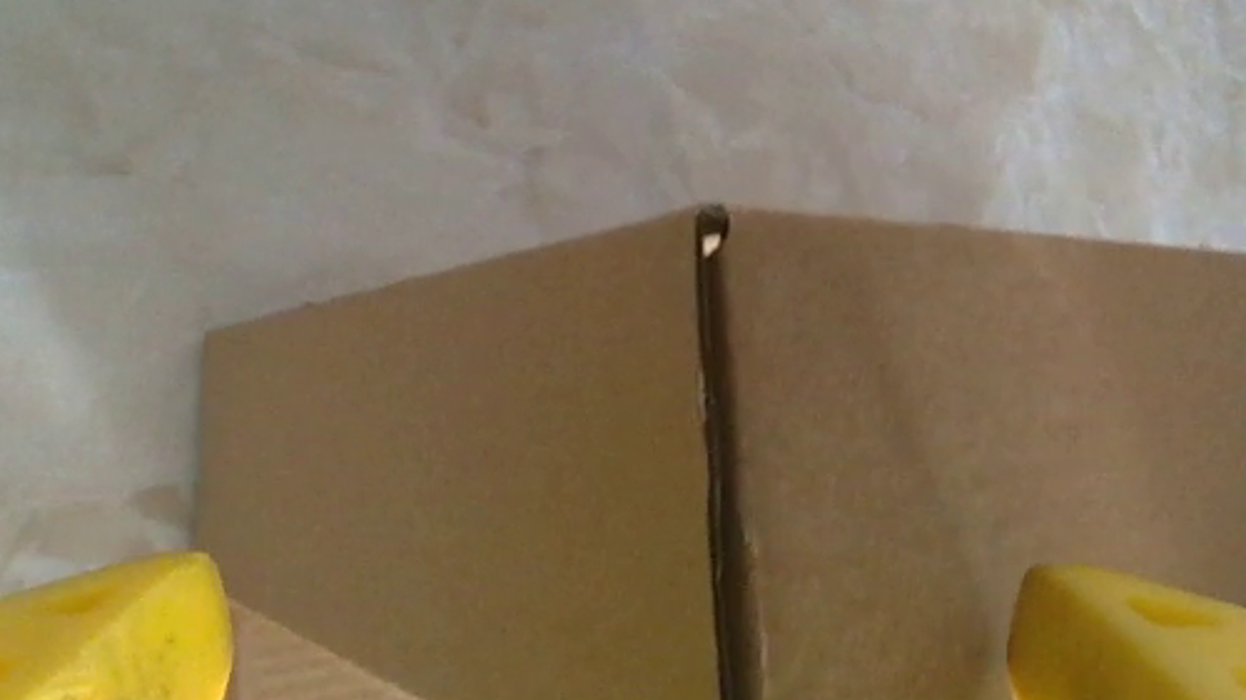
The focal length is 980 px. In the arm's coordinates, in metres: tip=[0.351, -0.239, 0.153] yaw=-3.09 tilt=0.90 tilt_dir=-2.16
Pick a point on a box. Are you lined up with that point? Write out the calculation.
Box: at (686, 499)
Going straight down, the gripper lands at: (620, 610)
Error right in the image ≈ -0.002 m
Error up in the image ≈ 0.011 m
Image right, in the arm's axes = (cos(yaw), sin(yaw)) = (cos(-3.09), sin(-3.09)) = (-0.999, -0.052)
Image up, in the arm's axes = (-sin(yaw), cos(yaw)) = (0.052, -0.999)
Move = error right × image right + error up × image up = -0.002 × (-0.999, -0.052) + 0.011 × (0.052, -0.999) = (0.003, -0.011) m
Goal = tip + move = (0.351, -0.239) + (0.003, -0.011) = (0.354, -0.250) m
Distance to move = √(0.003² + (-0.011)²) = 0.011 m
Lined up (within 0.02 m)? 0.011 < 0.02, so yes
